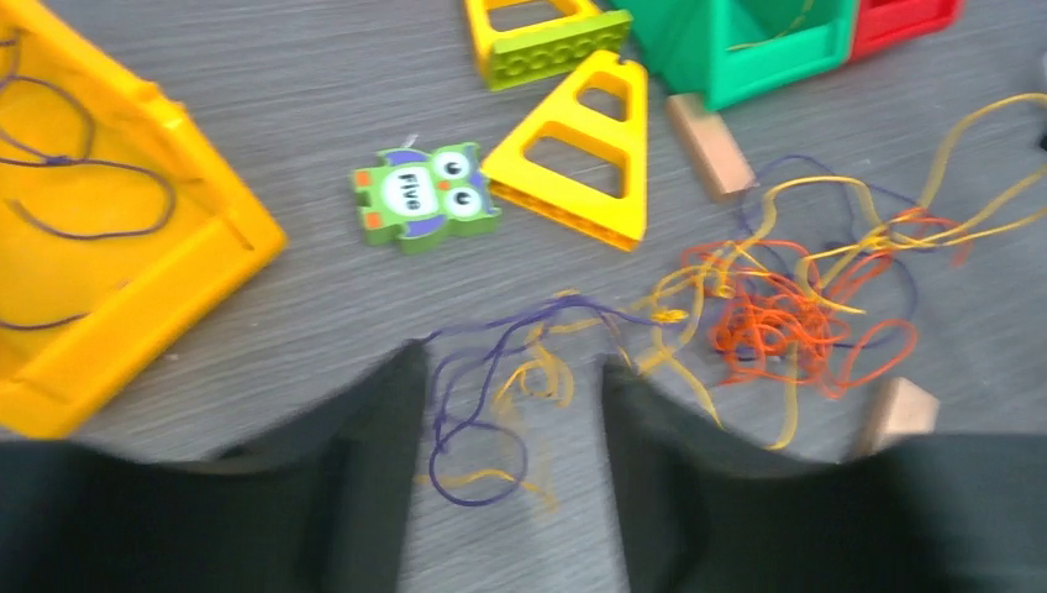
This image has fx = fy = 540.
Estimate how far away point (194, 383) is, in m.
0.240
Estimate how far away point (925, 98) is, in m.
0.400
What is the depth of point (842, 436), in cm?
28.5
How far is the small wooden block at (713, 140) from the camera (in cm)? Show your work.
Real span: about 2.9 cm
Opposite edges: (689, 153), (729, 132)
Span in pixels = sqrt((729 - 689)^2 + (153 - 132)^2) = 45 px
Distance = focal length * real span / span in pixels = 540 * 2.9 / 45 = 34.8 cm
